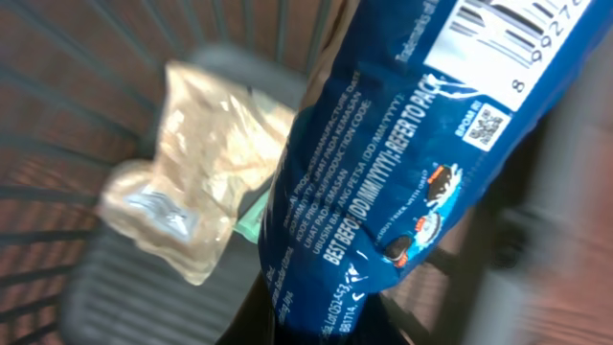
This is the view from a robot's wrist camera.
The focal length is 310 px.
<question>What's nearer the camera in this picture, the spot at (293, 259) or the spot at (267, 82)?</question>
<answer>spot at (293, 259)</answer>
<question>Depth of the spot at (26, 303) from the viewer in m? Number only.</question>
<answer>0.278</answer>
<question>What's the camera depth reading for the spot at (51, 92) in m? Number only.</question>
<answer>0.221</answer>
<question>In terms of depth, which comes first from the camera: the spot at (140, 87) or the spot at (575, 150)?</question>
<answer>spot at (140, 87)</answer>
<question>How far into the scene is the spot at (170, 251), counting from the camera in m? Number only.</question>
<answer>0.322</answer>
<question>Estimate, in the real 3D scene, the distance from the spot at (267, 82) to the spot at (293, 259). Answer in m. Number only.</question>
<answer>0.338</answer>
